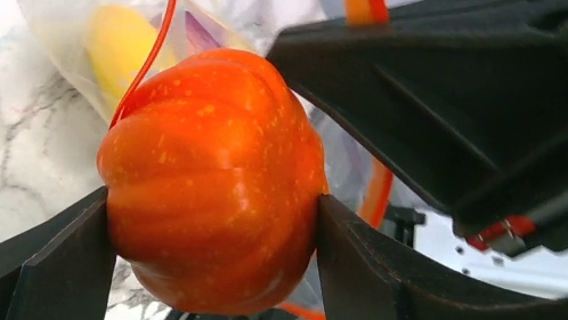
**Question:** How wide is the orange toy pumpkin, so I know how far to open the claw (millimetres)? No need to be exact.
**Answer:** The orange toy pumpkin: about 67 mm.

**Question:** If I'm looking through this camera, how far away is the orange toy pumpkin (millimetres)? No need to be exact.
**Answer:** Somewhere near 111 mm.

